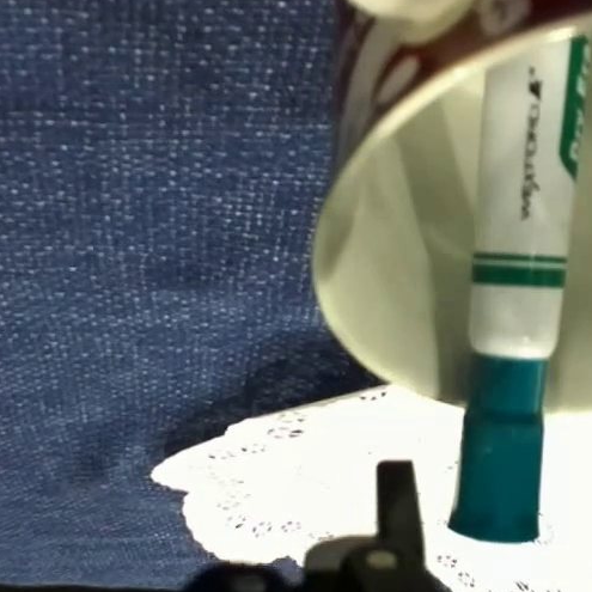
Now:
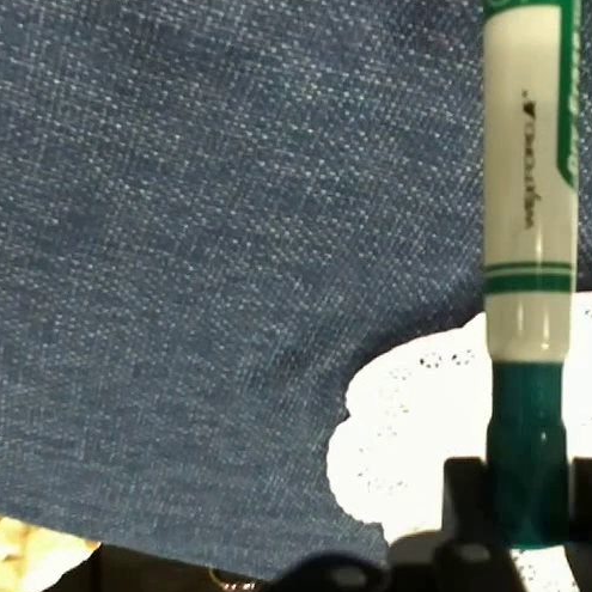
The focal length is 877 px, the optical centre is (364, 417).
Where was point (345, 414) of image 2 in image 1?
[179, 492]
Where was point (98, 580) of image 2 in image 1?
hidden
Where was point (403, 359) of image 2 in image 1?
[196, 453]
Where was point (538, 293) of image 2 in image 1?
moved
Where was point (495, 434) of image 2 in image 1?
moved
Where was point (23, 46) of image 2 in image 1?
out of view
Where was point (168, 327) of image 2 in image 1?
out of view
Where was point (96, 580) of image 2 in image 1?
hidden
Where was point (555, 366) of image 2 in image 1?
moved
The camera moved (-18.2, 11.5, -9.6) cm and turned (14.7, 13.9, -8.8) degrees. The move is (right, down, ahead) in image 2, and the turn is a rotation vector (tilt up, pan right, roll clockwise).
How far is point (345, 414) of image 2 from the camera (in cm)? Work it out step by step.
In image 1: (179, 492)
Lens distortion: small
With the camera's turn undone = (179, 492) rotated by (-14.7, -13.9, 8.8) degrees = (-109, 695)
Shift in x = -109 - 345 = -454 px
Pixels from centre = -109 - 364 = -473 px
Depth = (focal length * move right - pixels from centre * move ahead) / shift = (877 * (-18.2) - (-473) * (-9.6)) / (-454) = (-15961.4 - 4540.8) / (-454) = -20502.2 / (-454) = 45.2 cm
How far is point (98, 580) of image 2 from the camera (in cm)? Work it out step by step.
In image 1: hidden, so can't triangulate
Depth: about 83.2 cm
